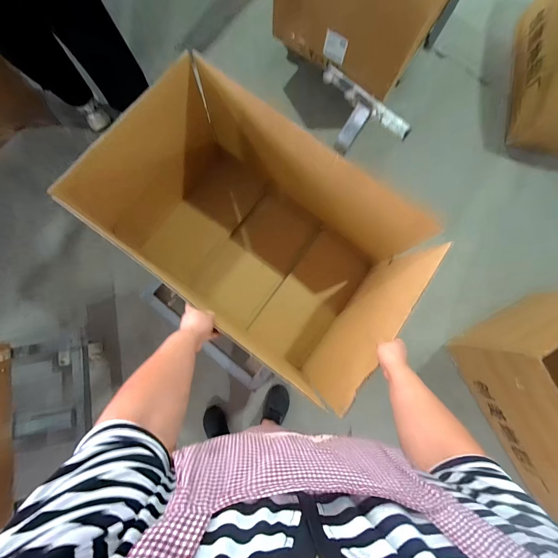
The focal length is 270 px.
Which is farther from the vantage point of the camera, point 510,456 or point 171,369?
point 510,456

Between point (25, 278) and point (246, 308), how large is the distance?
111.2 centimetres

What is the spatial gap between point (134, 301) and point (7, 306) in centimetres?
53.9

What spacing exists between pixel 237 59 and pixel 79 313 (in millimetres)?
1593

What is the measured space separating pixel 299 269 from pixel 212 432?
2.628 feet

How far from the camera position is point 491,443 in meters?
1.248

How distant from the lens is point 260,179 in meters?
1.108

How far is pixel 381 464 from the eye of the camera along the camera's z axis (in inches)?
10.78

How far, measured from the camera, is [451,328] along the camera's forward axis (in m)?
1.297

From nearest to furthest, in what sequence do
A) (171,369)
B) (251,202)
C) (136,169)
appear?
1. (171,369)
2. (136,169)
3. (251,202)

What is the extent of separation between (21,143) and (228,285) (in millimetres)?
1231

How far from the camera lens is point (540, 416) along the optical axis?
99.0 cm

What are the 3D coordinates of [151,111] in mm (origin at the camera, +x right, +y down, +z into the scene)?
(-364, -476, 767)

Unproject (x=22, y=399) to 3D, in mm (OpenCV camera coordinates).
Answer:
(-1004, 471, 1057)

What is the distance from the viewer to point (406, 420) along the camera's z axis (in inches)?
18.37

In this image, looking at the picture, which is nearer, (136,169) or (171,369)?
(171,369)

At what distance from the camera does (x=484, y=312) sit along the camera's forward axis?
5.480 feet

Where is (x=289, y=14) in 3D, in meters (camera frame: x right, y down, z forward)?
(0.047, -1.150, 1.173)

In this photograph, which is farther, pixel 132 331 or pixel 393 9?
pixel 132 331

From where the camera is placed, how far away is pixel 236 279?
3.511ft

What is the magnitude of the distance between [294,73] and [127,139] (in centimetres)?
117.6

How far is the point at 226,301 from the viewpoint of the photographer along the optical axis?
1059 millimetres

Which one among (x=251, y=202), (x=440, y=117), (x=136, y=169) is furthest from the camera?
(x=440, y=117)
